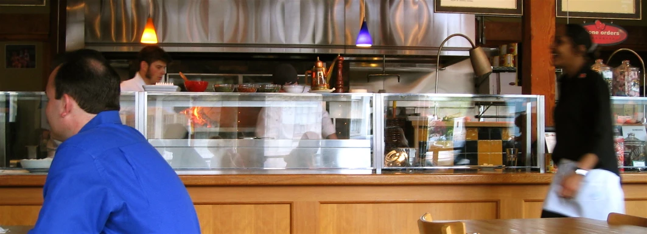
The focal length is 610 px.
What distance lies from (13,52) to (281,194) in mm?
6908

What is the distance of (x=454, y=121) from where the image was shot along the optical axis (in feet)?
12.4

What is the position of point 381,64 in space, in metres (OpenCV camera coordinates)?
(0.66, -0.60, 7.05)

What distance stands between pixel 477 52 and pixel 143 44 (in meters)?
3.53

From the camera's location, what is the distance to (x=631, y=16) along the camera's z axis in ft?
14.4

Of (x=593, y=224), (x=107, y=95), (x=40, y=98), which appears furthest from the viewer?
(x=40, y=98)

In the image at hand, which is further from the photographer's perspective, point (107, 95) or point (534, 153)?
point (534, 153)

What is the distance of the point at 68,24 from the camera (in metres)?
6.18

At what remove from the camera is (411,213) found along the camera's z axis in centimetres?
353

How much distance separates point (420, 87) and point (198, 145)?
4.25 meters

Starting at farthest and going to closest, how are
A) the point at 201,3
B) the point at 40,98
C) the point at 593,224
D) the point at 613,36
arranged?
1. the point at 201,3
2. the point at 613,36
3. the point at 40,98
4. the point at 593,224

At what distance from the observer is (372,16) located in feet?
21.4

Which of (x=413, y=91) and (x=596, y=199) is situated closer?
(x=596, y=199)

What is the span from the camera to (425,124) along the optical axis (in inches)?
147

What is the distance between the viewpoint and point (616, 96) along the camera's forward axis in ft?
13.3

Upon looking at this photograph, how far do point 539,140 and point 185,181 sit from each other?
214cm

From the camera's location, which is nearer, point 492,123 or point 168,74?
point 492,123

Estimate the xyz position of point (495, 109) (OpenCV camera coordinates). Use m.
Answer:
(1.05, -0.05, 3.77)

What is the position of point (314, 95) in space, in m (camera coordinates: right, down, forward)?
(-0.05, -0.13, 3.67)

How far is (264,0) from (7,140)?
3.43 meters

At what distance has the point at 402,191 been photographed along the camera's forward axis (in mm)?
3525

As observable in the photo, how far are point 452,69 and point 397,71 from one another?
0.85 metres

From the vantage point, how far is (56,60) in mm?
1517
